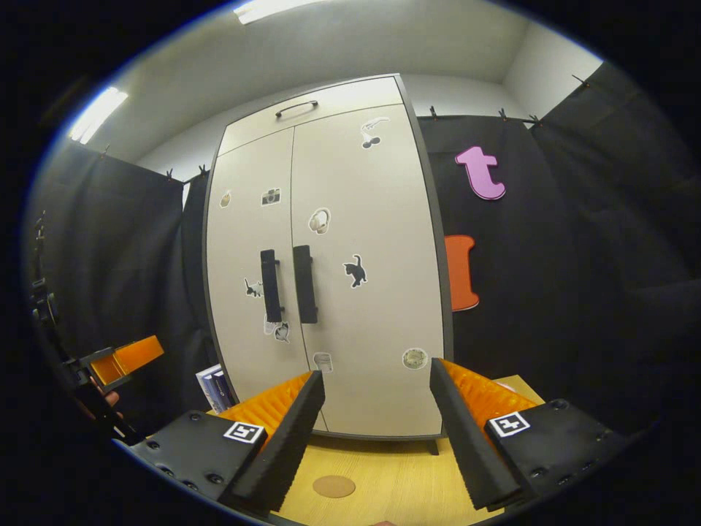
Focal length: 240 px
Would the spot at pixel <530, 120> be farther from the viewpoint than the spot at pixel <459, 102>? (Y/N)
N

Estimate depth: the spot at pixel <209, 294>. Report lengths in centimetres. Tell me briefly.
Its depth is about 51.0 cm.

Tell me whether the spot at pixel <518, 329> is closer to the camera than the spot at pixel <177, 250>. (Y/N)
Y

Quick one: depth of the spot at pixel <531, 196>? Report lengths in centimetres. Tell me briefly.
About 72.4 cm from the camera.

